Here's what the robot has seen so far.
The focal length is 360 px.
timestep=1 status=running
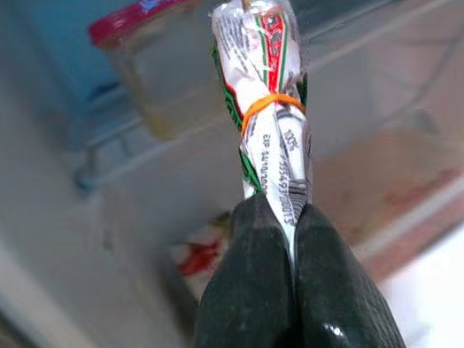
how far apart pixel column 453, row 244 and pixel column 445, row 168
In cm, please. roughly 7.1 cm
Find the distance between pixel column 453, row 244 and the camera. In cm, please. roughly 31.9 cm
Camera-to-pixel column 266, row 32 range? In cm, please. roughly 12.6 cm
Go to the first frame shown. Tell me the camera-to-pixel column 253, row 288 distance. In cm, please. roughly 6.1 cm
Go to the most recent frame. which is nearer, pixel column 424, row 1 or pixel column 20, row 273 pixel column 20, row 273
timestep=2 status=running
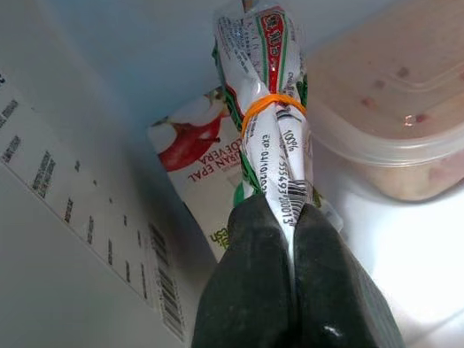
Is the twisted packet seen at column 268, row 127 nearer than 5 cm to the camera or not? no
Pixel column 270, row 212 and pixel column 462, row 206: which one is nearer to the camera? pixel column 270, row 212
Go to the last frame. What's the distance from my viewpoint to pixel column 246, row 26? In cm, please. roughly 13.8 cm
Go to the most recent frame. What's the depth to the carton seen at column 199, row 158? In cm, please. roughly 21.1 cm
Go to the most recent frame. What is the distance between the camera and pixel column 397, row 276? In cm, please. roughly 18.4 cm
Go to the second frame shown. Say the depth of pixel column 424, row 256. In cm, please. roughly 18.6 cm
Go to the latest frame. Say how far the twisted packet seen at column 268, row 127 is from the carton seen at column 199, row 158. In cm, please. roughly 10.8 cm
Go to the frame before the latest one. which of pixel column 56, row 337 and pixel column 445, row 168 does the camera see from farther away pixel column 445, row 168
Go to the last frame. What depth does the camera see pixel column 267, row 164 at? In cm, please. roughly 9.5 cm
